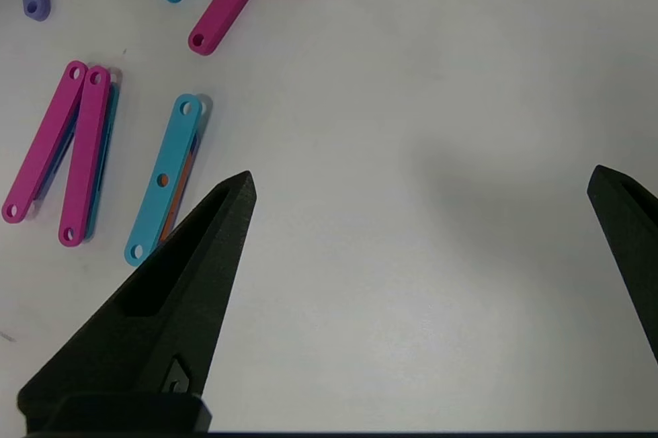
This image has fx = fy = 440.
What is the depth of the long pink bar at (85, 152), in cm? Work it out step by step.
Actual span ≈ 12.8 cm
Opposite edges: (70, 246), (100, 67)
Apparent span = √((100 − 70)² + (246 − 67)²) = 181 px
Depth = focal length × actual span ÷ apparent span = 440 × 12.8 ÷ 181 = 31.1 cm
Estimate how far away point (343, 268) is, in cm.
26.2
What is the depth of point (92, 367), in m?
0.067
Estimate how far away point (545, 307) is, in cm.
23.2
